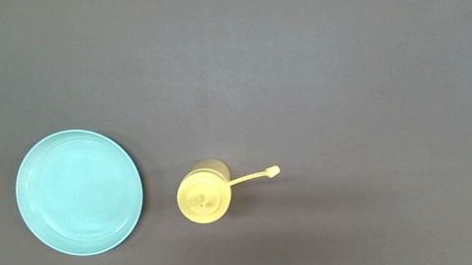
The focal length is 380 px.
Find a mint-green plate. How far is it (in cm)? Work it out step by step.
Pixel: (78, 182)
Edges: (33, 147), (125, 238)
Apparent size = √((125 - 33)² + (238 - 147)²) = 129 px
Actual size ≈ 19.9 cm
Distance = focal length · actual size / apparent size = 380 · 19.9 / 129 = 58.6 cm
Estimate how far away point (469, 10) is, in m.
0.57
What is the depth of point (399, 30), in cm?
57.8
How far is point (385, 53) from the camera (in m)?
0.58
